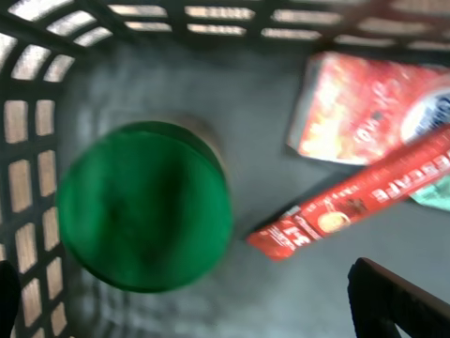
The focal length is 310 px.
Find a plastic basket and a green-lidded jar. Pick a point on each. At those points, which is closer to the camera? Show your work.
Plastic basket: at (22, 75), depth ≈ 14.5 cm
Green-lidded jar: at (143, 198), depth ≈ 11.5 cm
Depths: 11.5 < 14.5
Answer: green-lidded jar
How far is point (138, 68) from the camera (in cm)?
18.2
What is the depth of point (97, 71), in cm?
18.4
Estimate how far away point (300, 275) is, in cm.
21.2
